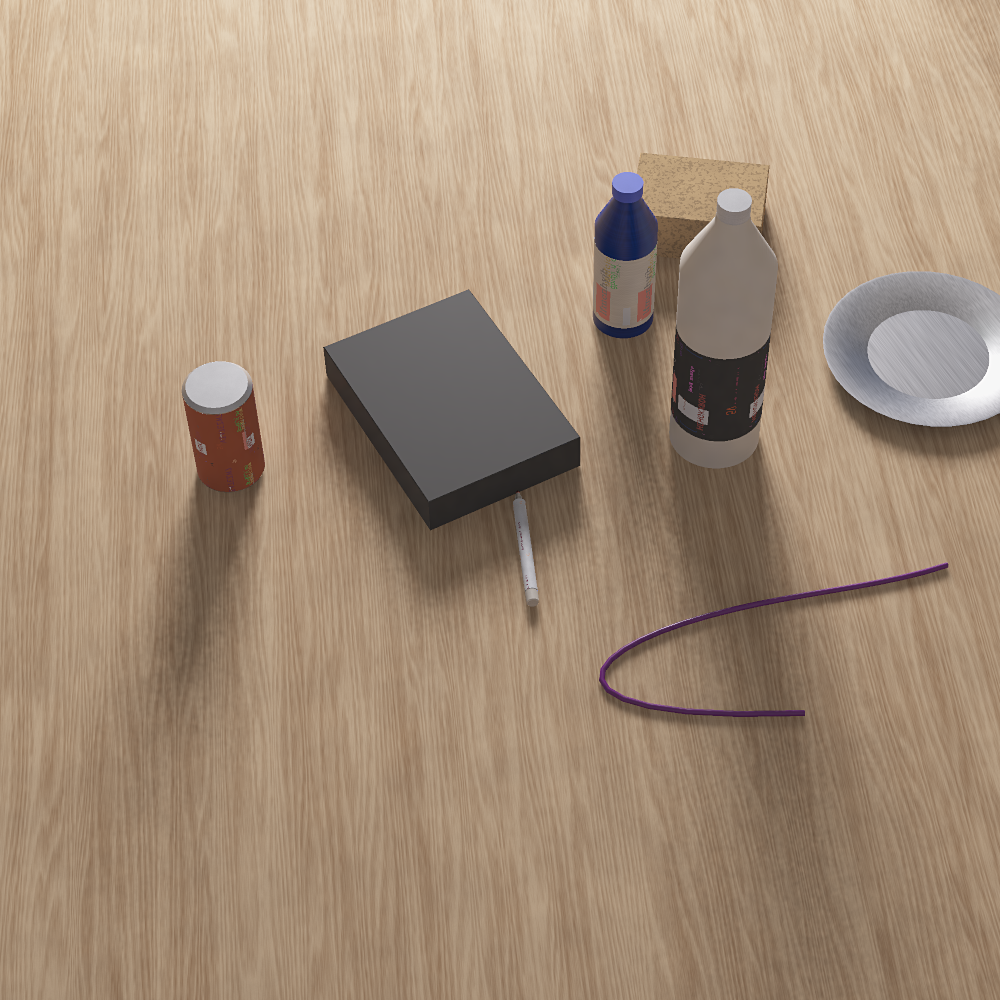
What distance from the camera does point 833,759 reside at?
191.3cm

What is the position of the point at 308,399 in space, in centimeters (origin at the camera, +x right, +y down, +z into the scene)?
(-19.1, -10.0, 219.0)

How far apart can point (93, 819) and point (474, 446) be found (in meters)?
0.503

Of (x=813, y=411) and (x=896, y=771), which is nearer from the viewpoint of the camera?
(x=896, y=771)

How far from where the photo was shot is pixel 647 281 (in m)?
2.184

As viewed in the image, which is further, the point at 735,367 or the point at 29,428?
the point at 29,428

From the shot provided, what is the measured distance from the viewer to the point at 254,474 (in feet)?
6.918

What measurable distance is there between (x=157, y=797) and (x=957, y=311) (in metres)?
0.950

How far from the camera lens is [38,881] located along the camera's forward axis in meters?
1.851

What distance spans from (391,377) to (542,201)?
0.333m

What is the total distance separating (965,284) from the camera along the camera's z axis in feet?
7.397

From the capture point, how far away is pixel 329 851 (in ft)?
6.116

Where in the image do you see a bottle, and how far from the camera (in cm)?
(722, 337), 198.2 cm

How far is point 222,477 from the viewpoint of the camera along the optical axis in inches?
82.42

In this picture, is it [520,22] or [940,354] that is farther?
[520,22]

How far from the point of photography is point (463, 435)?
2099 millimetres

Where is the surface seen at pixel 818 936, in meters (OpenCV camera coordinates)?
(0.262, 0.359, 1.805)

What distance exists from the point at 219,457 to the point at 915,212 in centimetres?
80.4
